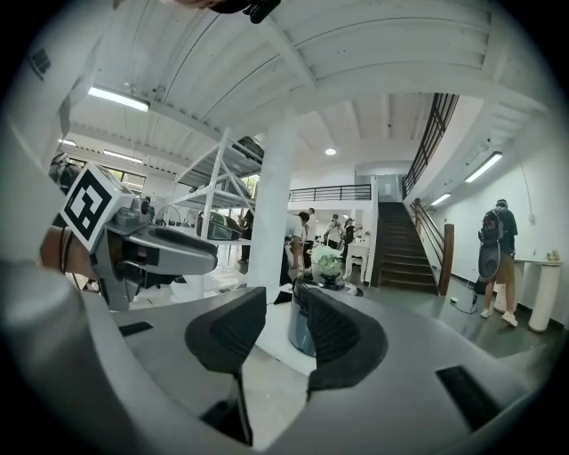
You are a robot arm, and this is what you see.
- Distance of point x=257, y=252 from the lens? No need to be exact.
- 120 centimetres.
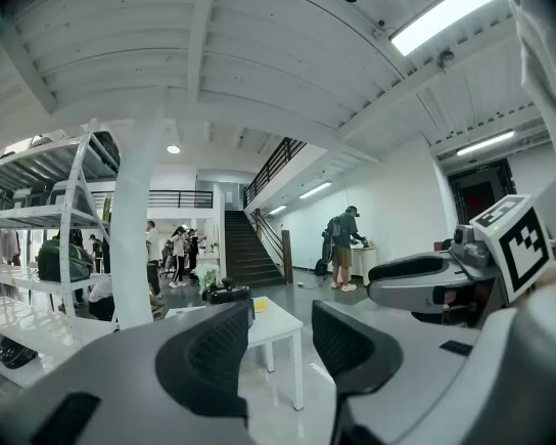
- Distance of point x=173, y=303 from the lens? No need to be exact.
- 231 centimetres.
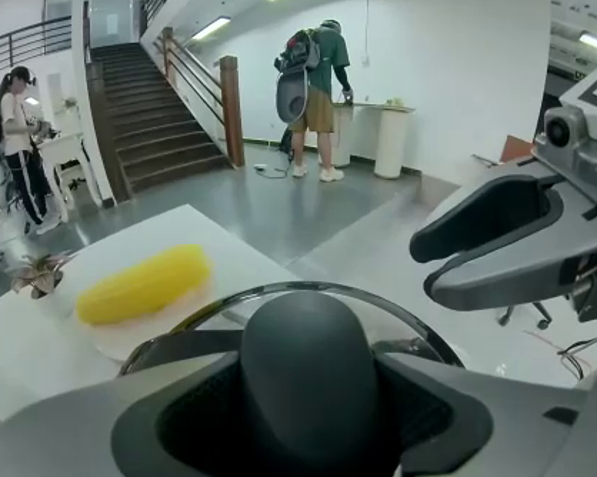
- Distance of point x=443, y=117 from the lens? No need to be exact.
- 186 centimetres.
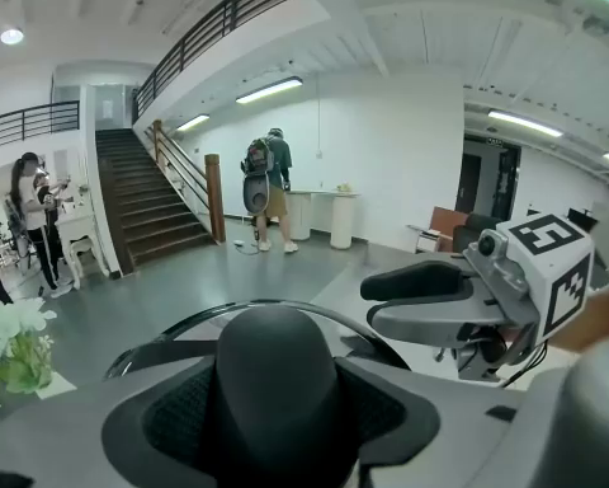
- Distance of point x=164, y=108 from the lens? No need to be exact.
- 264 centimetres.
